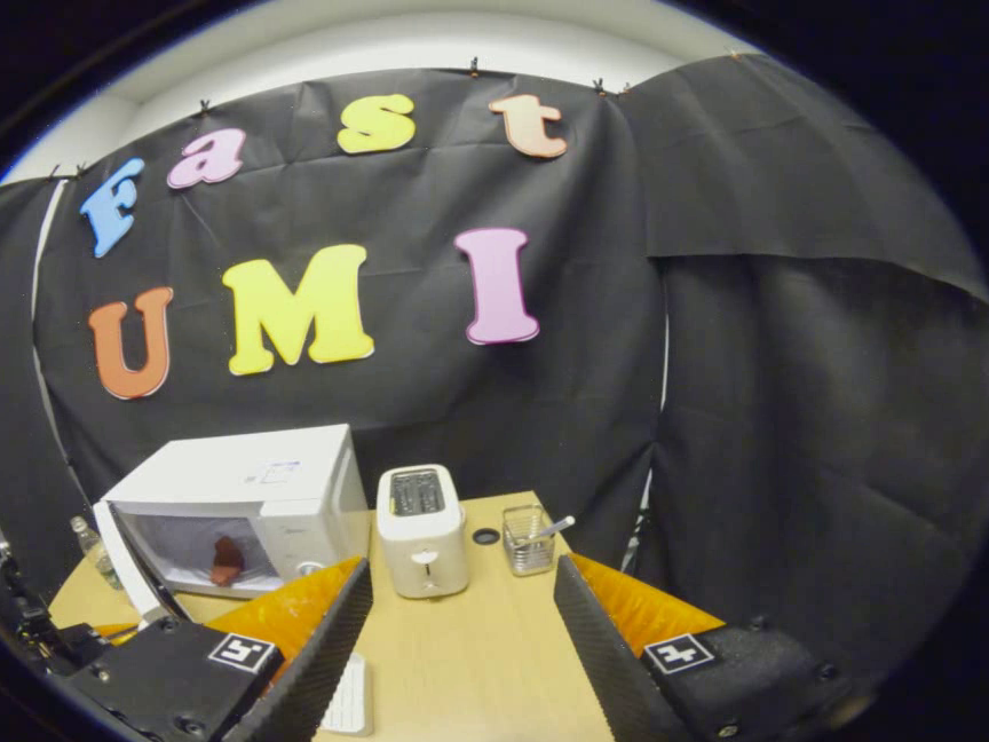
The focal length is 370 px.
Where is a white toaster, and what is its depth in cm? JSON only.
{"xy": [424, 530], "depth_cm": 49.1}
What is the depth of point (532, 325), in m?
0.835
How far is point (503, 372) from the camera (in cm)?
86.8
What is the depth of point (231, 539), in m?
0.585
